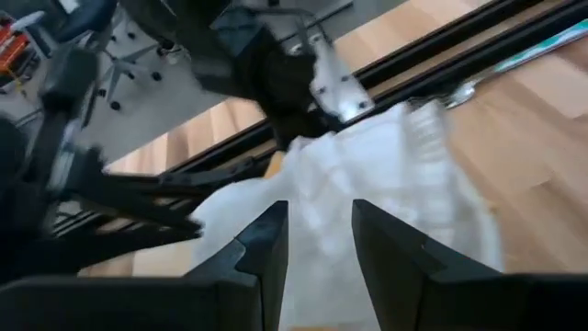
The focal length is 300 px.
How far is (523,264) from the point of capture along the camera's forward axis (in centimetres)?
21.5

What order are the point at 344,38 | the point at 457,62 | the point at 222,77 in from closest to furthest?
the point at 222,77 → the point at 457,62 → the point at 344,38

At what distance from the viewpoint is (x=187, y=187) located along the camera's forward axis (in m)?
0.34

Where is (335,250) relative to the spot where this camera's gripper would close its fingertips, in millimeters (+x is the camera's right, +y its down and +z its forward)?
(16, 33, 70)

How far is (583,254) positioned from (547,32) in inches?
9.05

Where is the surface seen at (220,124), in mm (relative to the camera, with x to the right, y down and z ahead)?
(-110, -62, 462)

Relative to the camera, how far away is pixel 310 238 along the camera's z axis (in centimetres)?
18.4

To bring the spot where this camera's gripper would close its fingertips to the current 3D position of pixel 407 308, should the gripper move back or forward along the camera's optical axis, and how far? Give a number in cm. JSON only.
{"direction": "back", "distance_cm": 4.2}

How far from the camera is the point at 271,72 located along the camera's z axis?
262 millimetres

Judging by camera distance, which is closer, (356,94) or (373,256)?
(373,256)

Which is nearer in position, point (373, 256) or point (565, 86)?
point (373, 256)

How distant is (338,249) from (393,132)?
0.09 metres

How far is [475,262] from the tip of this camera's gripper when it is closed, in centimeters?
5.4

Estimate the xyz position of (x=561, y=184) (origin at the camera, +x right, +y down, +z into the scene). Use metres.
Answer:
(0.213, 0.016, 0.232)

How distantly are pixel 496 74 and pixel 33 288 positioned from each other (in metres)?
0.39

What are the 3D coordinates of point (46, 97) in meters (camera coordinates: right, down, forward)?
(-0.125, -0.034, 0.150)

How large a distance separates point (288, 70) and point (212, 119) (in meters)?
0.24

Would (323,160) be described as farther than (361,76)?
No

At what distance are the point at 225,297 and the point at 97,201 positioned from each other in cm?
15.3

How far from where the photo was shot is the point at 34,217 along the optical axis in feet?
0.46

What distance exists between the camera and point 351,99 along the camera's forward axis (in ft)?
1.12

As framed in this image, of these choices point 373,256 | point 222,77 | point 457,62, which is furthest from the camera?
point 457,62

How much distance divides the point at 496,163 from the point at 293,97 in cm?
19.3

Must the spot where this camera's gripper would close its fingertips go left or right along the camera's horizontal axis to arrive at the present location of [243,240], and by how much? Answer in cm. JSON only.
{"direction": "left", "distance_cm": 2.2}

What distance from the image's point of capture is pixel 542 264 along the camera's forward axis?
211 millimetres

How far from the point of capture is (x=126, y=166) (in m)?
0.49

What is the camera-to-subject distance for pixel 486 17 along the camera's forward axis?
0.34 m
